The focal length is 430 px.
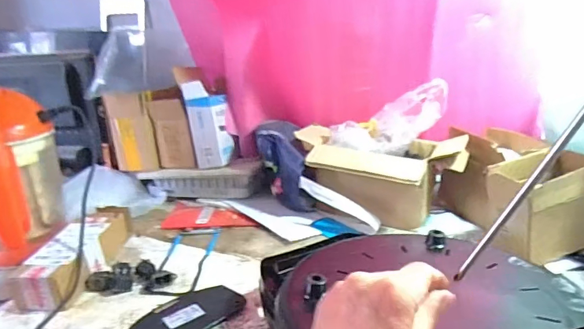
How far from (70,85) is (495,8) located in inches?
36.92

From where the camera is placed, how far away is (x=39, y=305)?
23.45 inches

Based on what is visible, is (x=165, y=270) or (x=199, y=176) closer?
(x=165, y=270)

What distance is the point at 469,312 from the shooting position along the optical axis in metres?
0.417

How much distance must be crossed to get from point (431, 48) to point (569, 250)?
417 millimetres

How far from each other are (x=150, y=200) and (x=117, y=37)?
0.372 metres

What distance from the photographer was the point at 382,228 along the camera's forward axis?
80.6 centimetres

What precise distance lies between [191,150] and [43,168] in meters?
0.305

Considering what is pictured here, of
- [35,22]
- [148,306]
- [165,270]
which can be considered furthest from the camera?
[35,22]

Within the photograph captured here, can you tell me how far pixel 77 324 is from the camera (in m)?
0.573

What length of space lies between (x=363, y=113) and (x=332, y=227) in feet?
0.897

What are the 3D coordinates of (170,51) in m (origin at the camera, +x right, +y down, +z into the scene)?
(-0.340, -0.314, 1.191)

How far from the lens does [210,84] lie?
1.068m

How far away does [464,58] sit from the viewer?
858mm

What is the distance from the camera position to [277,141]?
849 mm

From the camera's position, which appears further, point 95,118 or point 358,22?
point 95,118

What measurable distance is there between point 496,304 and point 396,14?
53.8cm

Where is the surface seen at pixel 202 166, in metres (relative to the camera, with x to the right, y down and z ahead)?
(-0.198, 0.004, 0.938)

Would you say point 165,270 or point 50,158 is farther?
point 50,158

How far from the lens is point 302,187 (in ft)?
2.600

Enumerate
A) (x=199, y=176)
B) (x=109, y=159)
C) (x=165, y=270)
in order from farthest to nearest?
(x=109, y=159) > (x=199, y=176) > (x=165, y=270)

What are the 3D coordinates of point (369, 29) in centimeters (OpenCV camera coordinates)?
(14.3, -24.8, 80.0)

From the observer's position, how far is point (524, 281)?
466 millimetres
